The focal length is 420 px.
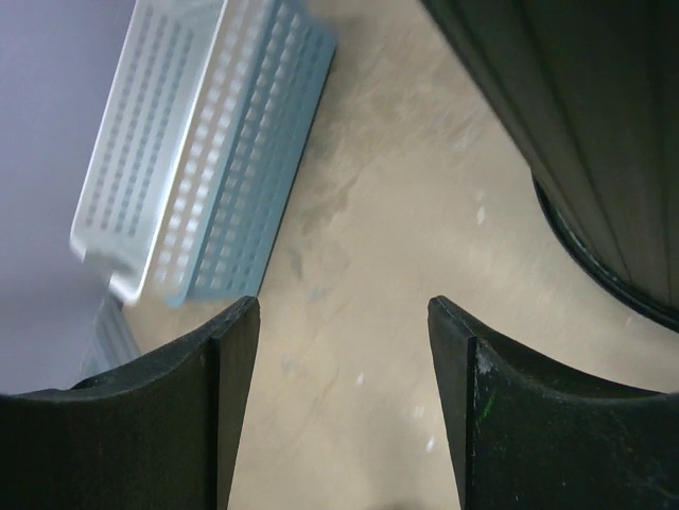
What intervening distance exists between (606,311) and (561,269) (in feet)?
0.108

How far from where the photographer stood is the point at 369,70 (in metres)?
0.369

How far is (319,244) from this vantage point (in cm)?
37.4

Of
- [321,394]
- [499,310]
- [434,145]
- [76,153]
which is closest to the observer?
[499,310]

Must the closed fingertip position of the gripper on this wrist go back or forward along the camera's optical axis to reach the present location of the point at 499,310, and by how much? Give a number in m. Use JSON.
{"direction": "forward", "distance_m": 0.112}

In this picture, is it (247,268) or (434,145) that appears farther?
(247,268)

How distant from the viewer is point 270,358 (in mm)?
394

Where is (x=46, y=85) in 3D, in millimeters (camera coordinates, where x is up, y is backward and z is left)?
(199, -468, 342)

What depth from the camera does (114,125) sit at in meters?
0.459

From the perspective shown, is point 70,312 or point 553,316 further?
point 70,312

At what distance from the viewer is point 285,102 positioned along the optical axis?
1.224 feet

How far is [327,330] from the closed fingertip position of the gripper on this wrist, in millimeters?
208

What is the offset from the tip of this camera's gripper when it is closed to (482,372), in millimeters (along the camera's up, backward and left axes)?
(-9, 59, -31)

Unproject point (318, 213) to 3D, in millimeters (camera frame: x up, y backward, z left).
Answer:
(43, -382, 25)

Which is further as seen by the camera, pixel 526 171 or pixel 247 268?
pixel 247 268

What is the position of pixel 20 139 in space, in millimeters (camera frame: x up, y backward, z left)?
(141, -480, 381)

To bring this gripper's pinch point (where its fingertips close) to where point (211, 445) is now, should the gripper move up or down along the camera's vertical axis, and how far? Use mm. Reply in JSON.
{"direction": "down", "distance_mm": 28}

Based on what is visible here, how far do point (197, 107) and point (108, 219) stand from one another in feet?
0.803

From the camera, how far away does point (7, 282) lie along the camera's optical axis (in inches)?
21.68

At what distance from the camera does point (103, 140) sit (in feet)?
1.499

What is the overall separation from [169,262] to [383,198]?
0.180 meters

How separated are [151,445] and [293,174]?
35.5cm

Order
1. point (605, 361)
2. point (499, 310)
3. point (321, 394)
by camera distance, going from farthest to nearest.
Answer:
point (321, 394)
point (499, 310)
point (605, 361)

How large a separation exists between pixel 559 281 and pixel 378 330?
0.133m

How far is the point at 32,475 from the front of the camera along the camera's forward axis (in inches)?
1.88

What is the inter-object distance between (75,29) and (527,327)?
0.550 m

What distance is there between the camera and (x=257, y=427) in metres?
0.390
